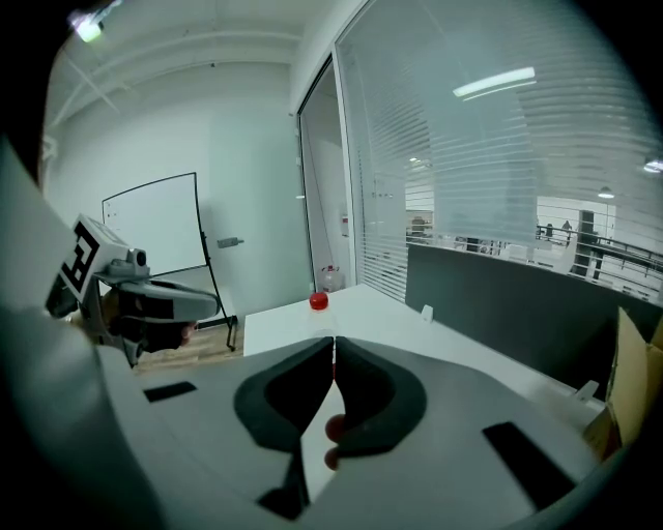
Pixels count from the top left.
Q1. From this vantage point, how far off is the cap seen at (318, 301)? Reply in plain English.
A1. It's about 0.253 m away.

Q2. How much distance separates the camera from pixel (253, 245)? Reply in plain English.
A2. About 1.432 m.

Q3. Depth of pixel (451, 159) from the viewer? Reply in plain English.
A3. I'd say 0.363 m.

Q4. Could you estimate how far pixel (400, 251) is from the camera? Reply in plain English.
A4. I'd say 0.621 m.

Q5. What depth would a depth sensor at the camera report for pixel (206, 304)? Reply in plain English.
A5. Approximately 0.134 m.

